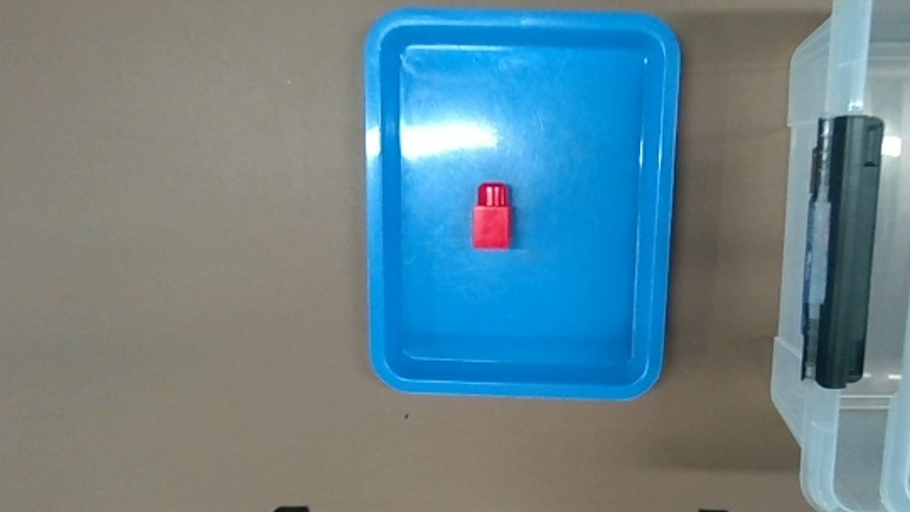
<question>Am I right that the blue tray at pixel (548,105) is wider than 20 in?
A: No B: Yes</question>
<answer>A: No</answer>
<question>Tell me the distance from the camera to the blue tray at pixel (548,105).
A: 15.6 in B: 22.8 in</question>
<answer>B: 22.8 in</answer>
